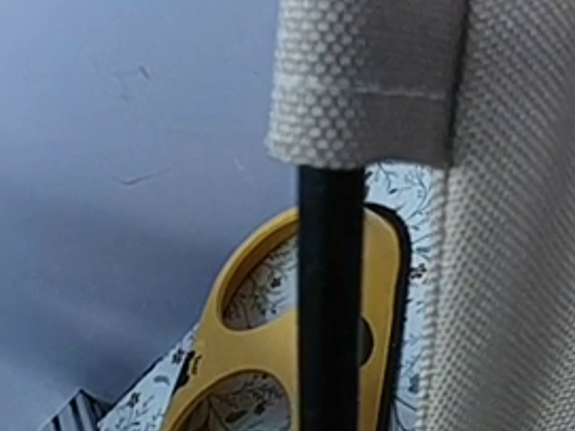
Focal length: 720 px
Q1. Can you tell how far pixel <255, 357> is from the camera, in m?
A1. 0.537 m

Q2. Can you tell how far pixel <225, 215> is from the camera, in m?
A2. 0.777 m

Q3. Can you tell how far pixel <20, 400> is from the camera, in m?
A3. 0.747 m

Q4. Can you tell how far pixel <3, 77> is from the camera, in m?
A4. 0.645 m

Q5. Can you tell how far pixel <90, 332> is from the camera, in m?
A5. 0.756 m

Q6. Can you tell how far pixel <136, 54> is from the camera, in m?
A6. 0.690 m

